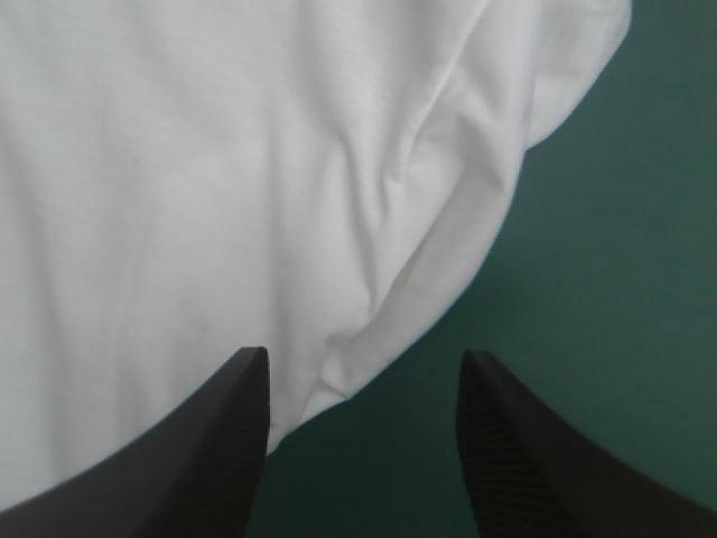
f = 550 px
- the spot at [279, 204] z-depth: 182 mm
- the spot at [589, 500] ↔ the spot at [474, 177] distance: 126 mm
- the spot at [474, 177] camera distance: 181 mm
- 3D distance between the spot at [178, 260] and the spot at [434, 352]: 91 mm
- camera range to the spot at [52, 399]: 189 mm
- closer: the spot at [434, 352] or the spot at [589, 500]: the spot at [589, 500]
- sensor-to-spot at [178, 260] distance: 186 mm
